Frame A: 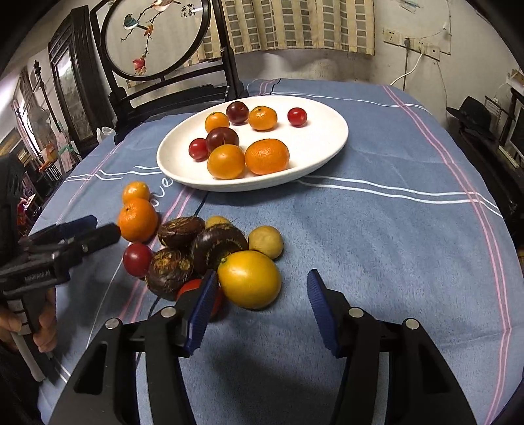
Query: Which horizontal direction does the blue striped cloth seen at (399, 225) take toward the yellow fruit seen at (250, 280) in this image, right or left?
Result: left
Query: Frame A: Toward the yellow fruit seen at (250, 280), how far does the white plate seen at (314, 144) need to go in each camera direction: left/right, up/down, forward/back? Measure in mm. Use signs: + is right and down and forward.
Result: -73, 136, -132
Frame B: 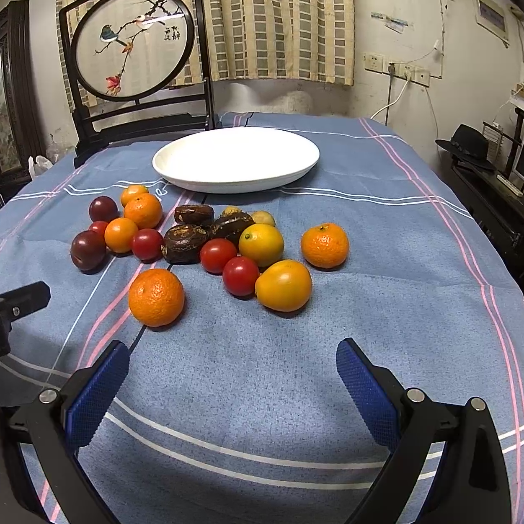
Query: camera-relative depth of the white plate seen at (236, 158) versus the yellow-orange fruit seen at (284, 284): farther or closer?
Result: farther
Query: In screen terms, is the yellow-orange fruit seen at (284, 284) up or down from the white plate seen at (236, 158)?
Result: down
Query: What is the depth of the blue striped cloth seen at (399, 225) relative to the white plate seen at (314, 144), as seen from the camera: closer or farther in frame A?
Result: closer
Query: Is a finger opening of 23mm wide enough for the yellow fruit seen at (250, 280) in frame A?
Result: No.
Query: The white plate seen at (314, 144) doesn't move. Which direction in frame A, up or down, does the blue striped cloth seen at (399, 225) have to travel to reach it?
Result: up
